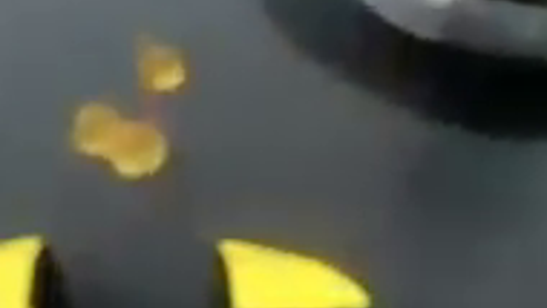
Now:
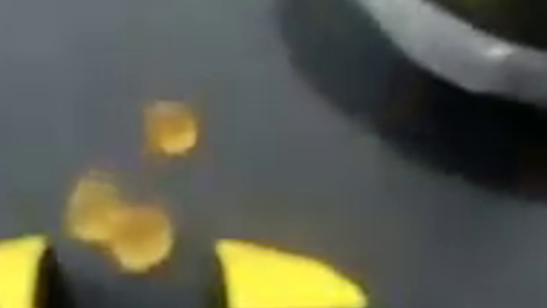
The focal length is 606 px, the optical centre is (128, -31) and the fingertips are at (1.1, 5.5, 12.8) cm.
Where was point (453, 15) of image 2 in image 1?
out of view
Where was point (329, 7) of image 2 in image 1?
out of view
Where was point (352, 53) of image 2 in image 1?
[322, 7]
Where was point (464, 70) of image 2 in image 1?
[416, 17]
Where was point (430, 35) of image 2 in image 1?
out of view
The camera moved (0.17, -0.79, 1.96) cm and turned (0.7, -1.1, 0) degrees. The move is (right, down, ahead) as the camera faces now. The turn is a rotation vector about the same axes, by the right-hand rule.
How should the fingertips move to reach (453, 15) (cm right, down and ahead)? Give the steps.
Match in image 1: out of view, so can't triangulate
Depth: about 13.5 cm
Right of the camera: about 8.1 cm
Down from the camera: about 1.2 cm
Offset = (right, down, depth) - fingertips = (8.1, 1.2, 13.5) - (1.1, 5.5, 12.8) = (7.0, -4.3, 0.7) cm
If I closed now, would that point be between the fingertips? no
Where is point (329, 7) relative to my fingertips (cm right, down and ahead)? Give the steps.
Match in image 1: out of view, so can't triangulate
Depth: about 24.6 cm
Right of the camera: about 8.5 cm
Down from the camera: about 1.6 cm
Offset = (right, down, depth) - fingertips = (8.5, 1.6, 24.6) - (1.1, 5.5, 12.8) = (7.4, -3.9, 11.8) cm
If I closed now, would that point be between the fingertips? no
